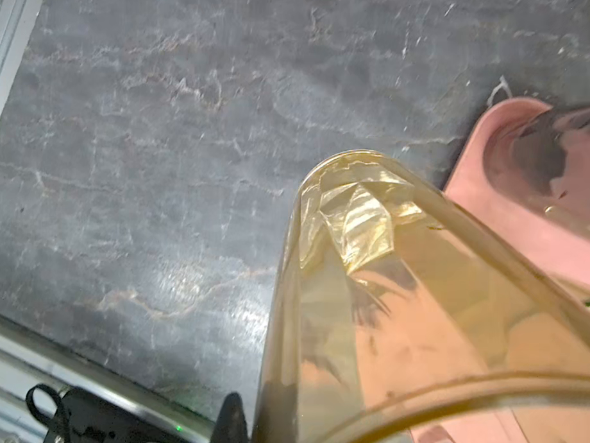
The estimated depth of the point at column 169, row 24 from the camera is 0.314 metres.
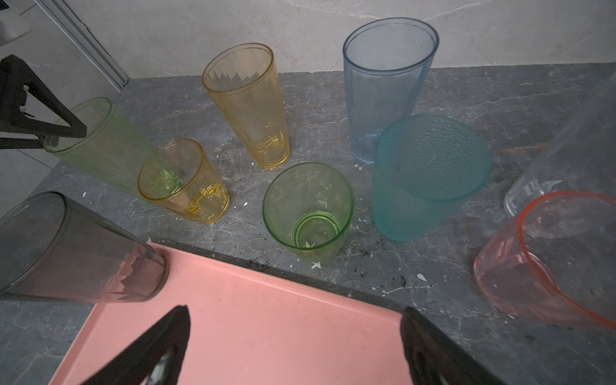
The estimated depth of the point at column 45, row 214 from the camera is 0.197 metres.
